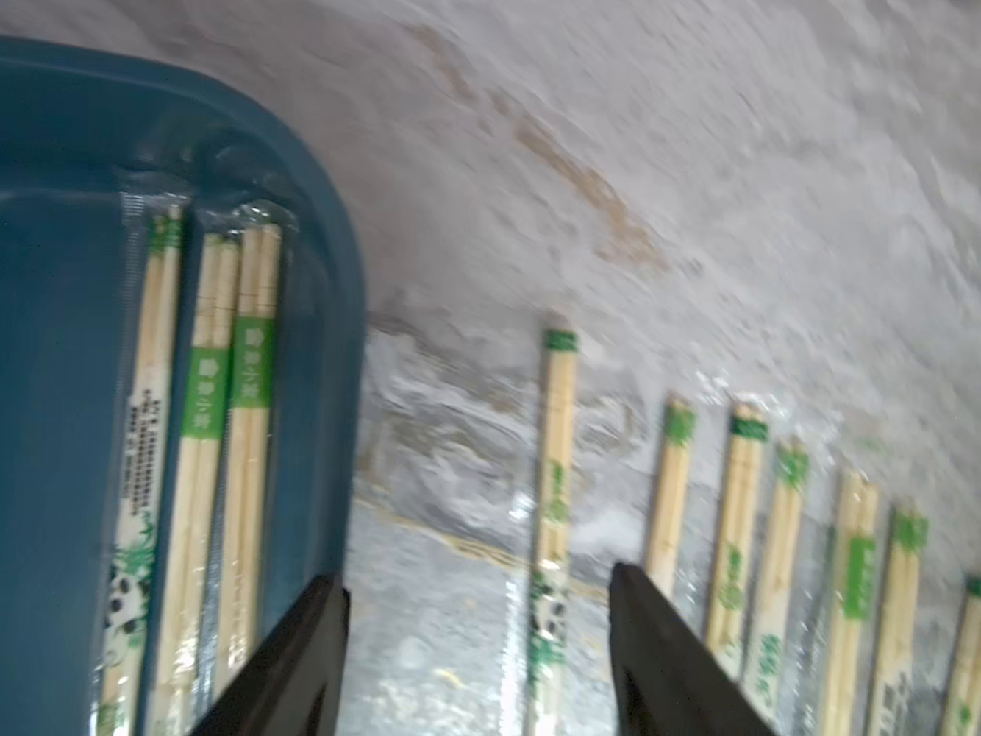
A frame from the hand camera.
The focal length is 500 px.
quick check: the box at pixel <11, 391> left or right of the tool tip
left
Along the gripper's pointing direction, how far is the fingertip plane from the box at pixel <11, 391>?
around 6.3 cm
